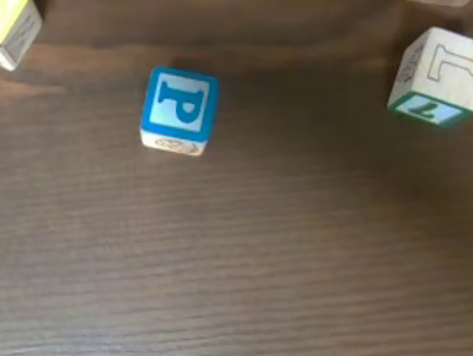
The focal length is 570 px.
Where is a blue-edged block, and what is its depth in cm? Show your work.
Location: (180, 110)
Opposite edges: (144, 104), (213, 118)
Span in the image = sqrt((213 - 144)^2 + (118 - 104)^2) = 70 px
Actual span ≈ 3.1 cm
Depth = focal length * actual span / span in the image = 570 * 3.1 / 70 = 25.2 cm
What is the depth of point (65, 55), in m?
0.282
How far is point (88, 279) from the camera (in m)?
0.278
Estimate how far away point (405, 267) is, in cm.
27.8
